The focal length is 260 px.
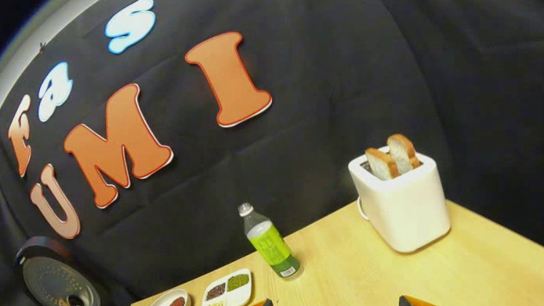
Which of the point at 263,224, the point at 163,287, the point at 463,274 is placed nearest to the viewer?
the point at 463,274

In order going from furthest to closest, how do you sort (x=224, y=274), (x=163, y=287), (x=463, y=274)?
(x=163, y=287) → (x=224, y=274) → (x=463, y=274)

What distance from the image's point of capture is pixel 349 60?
27.18 inches

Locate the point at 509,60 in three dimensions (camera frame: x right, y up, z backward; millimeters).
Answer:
(547, 305, -375)

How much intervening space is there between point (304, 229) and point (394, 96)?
21.08 inches

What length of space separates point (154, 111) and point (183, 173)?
0.234 m

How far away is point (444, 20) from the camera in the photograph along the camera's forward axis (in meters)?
0.506

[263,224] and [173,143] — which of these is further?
[173,143]

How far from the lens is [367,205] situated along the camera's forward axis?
18.27 inches

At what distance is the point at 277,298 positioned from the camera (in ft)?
1.415

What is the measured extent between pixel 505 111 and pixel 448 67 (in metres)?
0.226

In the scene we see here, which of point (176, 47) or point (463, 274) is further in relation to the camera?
point (176, 47)

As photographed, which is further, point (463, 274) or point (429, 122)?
point (429, 122)

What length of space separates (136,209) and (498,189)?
3.787ft

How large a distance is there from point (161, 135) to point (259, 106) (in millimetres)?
303

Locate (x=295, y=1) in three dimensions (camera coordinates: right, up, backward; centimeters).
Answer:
(3.7, 55.7, -67.5)

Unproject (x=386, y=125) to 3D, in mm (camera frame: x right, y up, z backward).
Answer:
(347, 104, -717)

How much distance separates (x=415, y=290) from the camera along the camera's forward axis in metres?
0.278

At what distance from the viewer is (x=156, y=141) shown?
0.702m

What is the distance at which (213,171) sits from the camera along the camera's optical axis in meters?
0.726

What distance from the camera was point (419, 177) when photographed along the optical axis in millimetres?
331

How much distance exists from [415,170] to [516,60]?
0.470 metres

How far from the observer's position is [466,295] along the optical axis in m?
0.213
